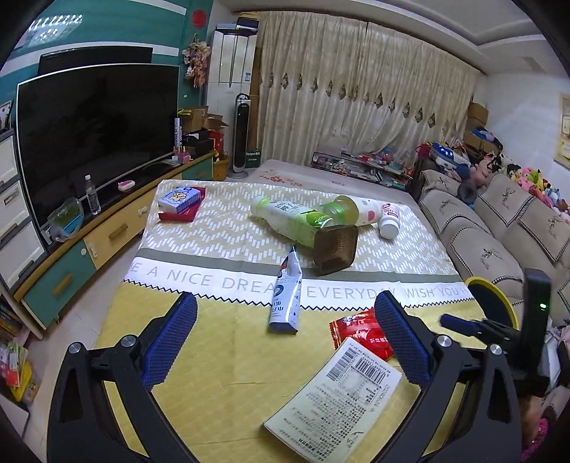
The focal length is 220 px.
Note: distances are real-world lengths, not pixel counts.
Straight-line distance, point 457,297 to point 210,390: sixteen inches.
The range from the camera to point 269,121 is one hundred four inches.
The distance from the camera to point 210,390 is six inches.
